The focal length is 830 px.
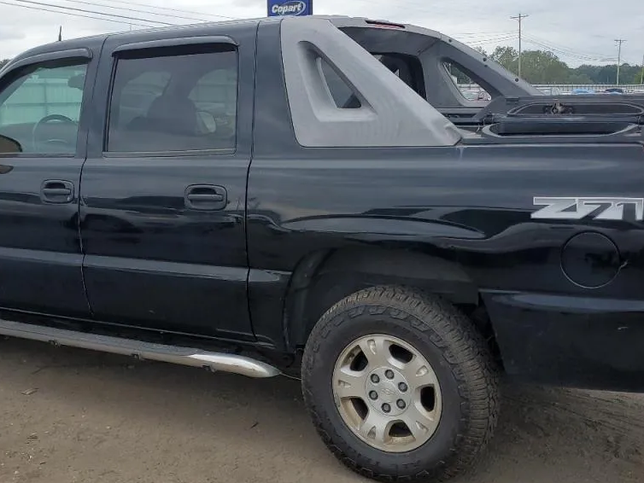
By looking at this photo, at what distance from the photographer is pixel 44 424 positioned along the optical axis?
168 inches

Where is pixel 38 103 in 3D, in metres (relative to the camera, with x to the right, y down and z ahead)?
(-1.59, -0.77, 4.66)

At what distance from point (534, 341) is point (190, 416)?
6.46 ft

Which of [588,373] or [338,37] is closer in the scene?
[588,373]

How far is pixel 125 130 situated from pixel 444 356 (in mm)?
1993

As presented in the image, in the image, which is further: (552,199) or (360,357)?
(360,357)

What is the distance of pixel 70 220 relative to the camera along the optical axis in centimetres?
420

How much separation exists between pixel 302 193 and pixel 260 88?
0.59 m

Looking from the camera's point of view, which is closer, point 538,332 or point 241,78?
point 538,332

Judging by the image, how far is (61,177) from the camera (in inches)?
167

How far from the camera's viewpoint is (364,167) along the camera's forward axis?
3.45m

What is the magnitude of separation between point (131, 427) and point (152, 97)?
5.47 feet

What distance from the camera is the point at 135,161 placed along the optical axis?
159 inches

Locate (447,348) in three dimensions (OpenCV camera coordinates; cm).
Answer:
(49, 42, 327)

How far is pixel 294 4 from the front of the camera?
44.7 ft

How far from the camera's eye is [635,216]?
2.92 m

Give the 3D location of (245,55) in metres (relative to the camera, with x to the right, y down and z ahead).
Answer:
(-0.36, -0.87, 3.87)

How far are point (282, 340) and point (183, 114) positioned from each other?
1200 mm

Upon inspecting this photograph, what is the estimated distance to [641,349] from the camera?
3.02m

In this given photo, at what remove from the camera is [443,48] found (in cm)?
512

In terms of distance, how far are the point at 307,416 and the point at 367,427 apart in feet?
2.87
